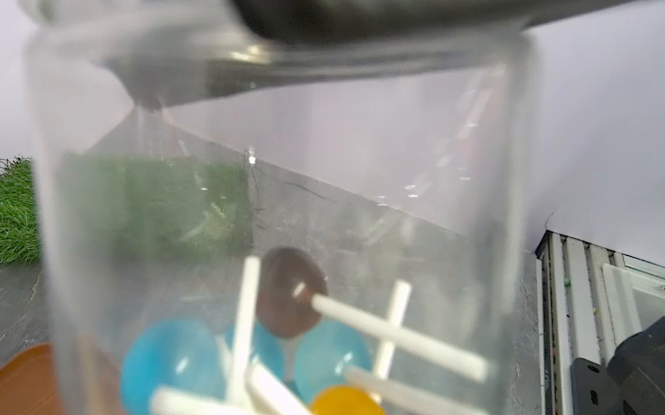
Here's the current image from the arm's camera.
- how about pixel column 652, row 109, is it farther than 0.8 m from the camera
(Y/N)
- N.
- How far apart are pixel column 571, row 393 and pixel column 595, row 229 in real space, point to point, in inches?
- 11.0 in.
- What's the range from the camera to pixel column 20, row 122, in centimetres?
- 56.3 cm.
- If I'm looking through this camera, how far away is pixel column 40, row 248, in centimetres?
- 44.9 cm.
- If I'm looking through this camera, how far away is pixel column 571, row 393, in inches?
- 18.5 in.
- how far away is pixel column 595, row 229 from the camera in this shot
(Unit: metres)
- 0.669 m.
